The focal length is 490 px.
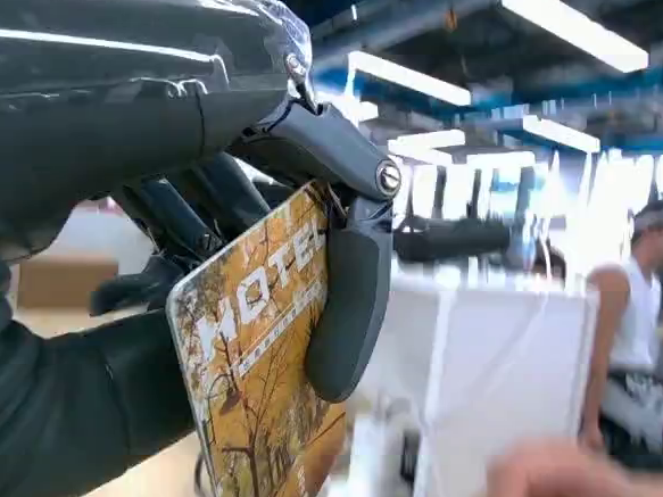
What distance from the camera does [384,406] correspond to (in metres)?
0.471

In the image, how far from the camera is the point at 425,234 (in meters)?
0.455

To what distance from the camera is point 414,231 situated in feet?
1.515

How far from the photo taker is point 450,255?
466mm

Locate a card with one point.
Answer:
(256, 379)
